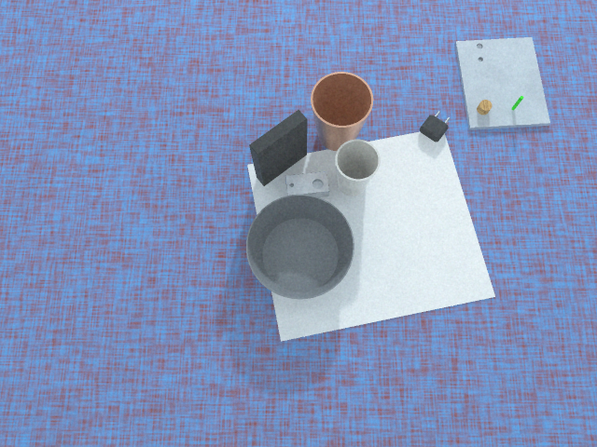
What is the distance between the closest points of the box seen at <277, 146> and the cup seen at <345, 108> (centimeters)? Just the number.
1.8
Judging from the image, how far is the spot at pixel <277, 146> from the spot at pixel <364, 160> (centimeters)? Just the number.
14.5
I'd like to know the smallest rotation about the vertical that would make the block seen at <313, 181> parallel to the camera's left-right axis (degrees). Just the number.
6
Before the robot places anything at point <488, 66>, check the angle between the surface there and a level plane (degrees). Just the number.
0
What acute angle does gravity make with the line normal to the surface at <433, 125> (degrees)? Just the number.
1
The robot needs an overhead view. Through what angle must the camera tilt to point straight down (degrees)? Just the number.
16
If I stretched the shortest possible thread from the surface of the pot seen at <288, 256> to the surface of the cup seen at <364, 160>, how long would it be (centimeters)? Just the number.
3.9
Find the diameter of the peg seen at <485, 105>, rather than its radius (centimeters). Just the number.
2.0
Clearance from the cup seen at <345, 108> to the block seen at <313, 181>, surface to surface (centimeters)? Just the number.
4.4
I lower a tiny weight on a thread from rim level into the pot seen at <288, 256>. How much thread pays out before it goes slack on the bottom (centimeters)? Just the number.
5.8
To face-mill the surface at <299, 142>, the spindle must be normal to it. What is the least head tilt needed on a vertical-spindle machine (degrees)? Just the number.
90
